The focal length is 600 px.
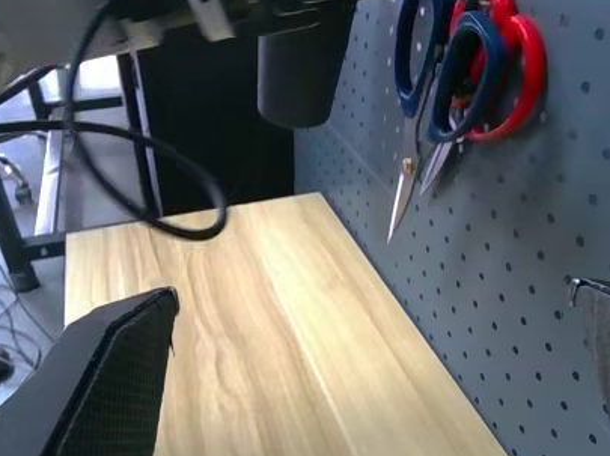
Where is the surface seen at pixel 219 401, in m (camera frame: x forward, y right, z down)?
(0.449, -0.065, 0.133)

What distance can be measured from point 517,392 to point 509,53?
214 mm

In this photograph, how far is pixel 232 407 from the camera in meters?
0.444

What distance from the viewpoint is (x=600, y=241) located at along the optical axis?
289 mm

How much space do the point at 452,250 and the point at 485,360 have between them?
0.272 ft

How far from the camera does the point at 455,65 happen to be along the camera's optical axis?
1.136 ft

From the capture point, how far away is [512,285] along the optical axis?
1.215 feet

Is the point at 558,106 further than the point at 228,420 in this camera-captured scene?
No

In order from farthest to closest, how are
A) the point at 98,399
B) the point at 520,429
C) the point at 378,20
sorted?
the point at 378,20 > the point at 520,429 > the point at 98,399

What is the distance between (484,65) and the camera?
0.337m

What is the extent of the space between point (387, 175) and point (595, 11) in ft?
0.912

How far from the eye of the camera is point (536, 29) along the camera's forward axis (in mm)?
310

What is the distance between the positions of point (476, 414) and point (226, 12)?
1.107 ft

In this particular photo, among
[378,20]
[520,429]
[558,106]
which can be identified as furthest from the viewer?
[378,20]

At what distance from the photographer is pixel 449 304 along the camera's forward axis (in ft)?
1.500

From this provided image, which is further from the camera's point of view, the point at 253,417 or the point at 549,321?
the point at 253,417

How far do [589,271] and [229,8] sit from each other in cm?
21.6

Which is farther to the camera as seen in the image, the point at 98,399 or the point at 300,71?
the point at 300,71

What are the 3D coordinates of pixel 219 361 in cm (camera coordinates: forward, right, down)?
(48.5, -7.0, 11.0)

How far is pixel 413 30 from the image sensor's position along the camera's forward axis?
16.69 inches

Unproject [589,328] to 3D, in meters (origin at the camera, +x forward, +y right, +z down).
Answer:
(0.101, 0.049, 0.018)

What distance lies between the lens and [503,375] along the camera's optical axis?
397 mm

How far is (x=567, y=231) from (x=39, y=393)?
29.6cm
